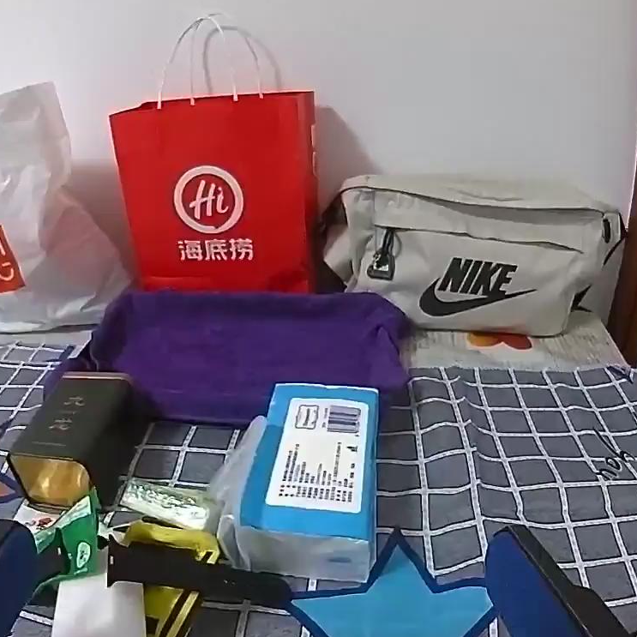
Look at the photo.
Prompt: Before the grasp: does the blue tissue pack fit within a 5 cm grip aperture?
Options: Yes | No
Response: No

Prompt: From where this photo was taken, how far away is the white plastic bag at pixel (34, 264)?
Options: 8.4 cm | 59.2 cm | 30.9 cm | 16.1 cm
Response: 59.2 cm

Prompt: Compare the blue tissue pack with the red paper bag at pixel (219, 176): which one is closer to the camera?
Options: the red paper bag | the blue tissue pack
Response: the blue tissue pack

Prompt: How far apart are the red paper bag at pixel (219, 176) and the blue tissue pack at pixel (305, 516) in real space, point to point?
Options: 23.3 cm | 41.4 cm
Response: 41.4 cm

